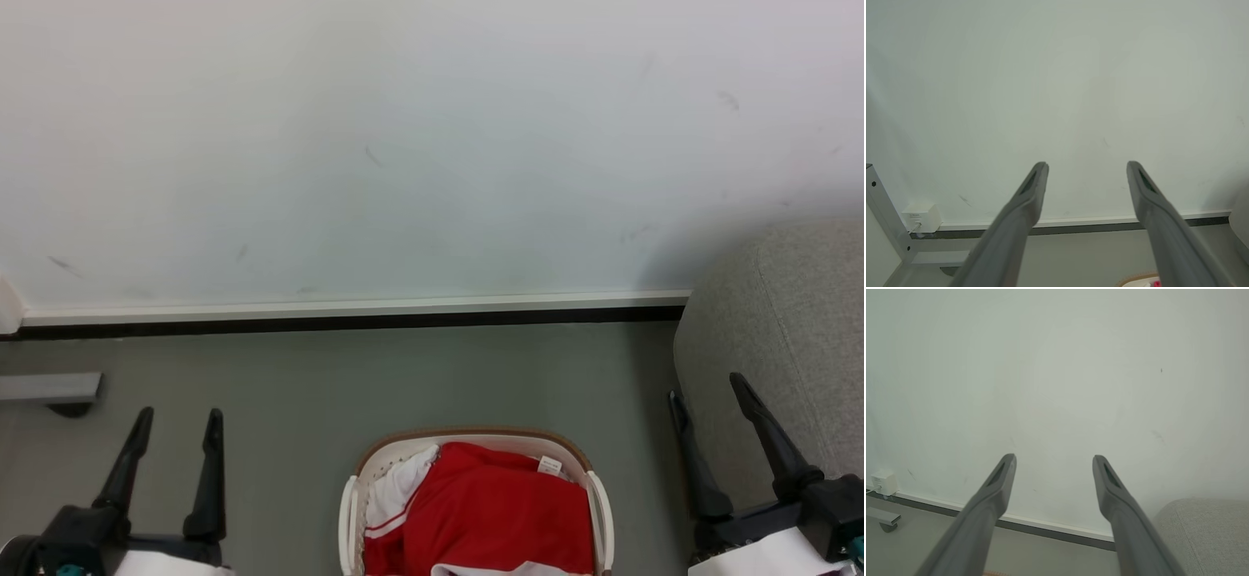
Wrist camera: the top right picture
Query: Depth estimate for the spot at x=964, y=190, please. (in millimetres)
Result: 677 mm
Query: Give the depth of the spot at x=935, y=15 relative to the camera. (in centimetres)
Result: 49.2 cm
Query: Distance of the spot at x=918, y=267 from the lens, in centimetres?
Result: 64.5 cm
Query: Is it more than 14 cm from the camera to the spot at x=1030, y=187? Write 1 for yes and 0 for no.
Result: 0
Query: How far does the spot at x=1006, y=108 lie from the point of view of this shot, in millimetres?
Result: 565 mm
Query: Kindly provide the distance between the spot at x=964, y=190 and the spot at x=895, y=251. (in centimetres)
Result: 23.8 cm
